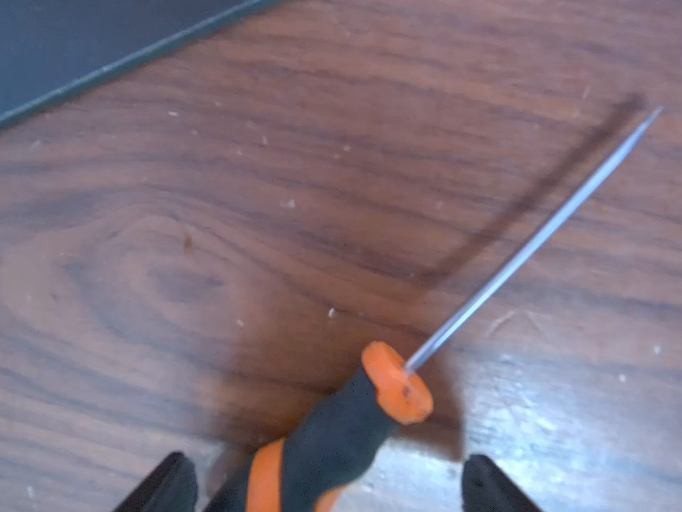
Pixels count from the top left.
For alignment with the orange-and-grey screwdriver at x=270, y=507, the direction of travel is left.
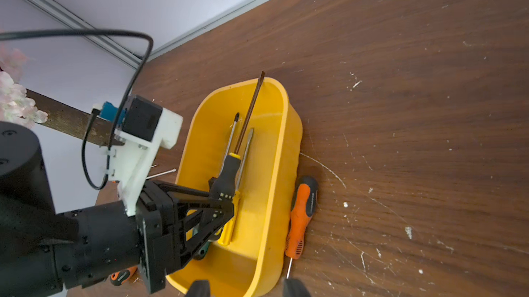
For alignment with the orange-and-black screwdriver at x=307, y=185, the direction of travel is right.
